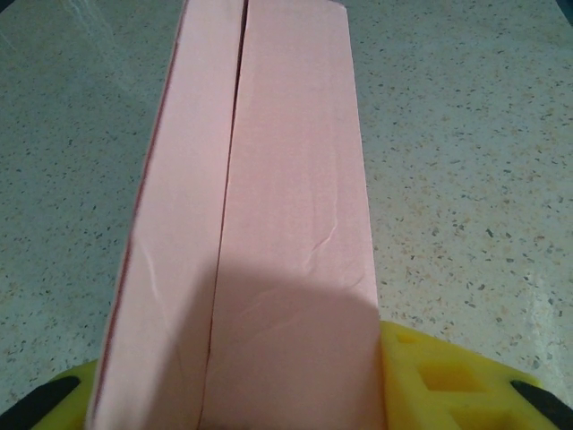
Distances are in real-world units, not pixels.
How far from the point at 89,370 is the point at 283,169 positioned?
62mm

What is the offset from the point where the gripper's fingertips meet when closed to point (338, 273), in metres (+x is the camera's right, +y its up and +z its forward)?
(0.011, 0.020, -0.012)

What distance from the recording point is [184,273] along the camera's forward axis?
0.07 metres

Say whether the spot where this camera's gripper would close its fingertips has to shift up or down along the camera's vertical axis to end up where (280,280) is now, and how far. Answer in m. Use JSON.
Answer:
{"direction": "up", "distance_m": 0.019}

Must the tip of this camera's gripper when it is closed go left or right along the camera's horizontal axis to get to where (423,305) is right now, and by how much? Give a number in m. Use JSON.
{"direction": "right", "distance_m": 0.068}

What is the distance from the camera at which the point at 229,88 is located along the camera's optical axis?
0.336ft

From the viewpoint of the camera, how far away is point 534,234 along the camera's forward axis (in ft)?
0.62

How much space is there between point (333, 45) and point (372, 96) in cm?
16.4

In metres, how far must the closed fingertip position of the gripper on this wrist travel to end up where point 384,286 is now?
0.10

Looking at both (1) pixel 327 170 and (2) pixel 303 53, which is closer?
(1) pixel 327 170

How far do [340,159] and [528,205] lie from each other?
0.16 metres

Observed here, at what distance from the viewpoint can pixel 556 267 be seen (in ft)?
0.58

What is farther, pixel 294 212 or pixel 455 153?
pixel 455 153

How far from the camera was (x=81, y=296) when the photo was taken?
0.21m

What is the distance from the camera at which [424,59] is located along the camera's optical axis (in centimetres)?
29.1

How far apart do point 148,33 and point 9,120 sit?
0.573 ft

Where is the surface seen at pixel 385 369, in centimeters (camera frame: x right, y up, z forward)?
(2.0, -3.1, 6.9)

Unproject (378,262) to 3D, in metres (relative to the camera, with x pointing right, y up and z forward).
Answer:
(0.051, -0.027, 0.193)

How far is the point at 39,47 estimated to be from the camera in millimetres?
428

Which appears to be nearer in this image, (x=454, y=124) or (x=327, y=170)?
(x=327, y=170)

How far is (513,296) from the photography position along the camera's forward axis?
17.1cm

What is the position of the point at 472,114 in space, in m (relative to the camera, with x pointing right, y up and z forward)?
(0.132, 0.071, 0.246)

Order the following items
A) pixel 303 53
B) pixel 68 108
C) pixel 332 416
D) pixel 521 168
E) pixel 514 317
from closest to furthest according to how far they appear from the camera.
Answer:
pixel 332 416
pixel 303 53
pixel 514 317
pixel 521 168
pixel 68 108

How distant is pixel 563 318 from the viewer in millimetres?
162

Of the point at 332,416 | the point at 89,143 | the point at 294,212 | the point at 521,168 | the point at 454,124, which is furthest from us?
the point at 89,143

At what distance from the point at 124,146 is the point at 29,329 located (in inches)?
5.97

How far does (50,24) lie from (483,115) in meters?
0.54
